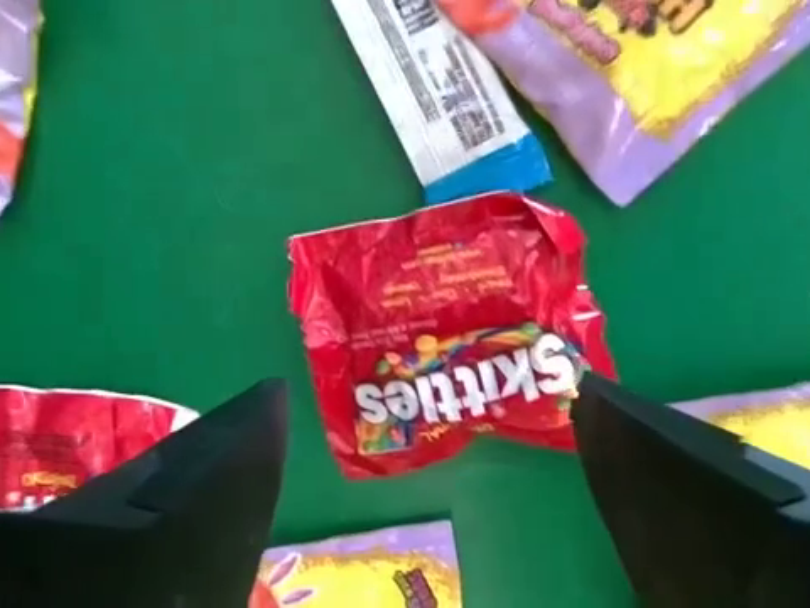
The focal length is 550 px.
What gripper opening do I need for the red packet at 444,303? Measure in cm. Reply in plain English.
Looks like 7.6 cm.
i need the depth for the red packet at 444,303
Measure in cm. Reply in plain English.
Maybe 14.0 cm.
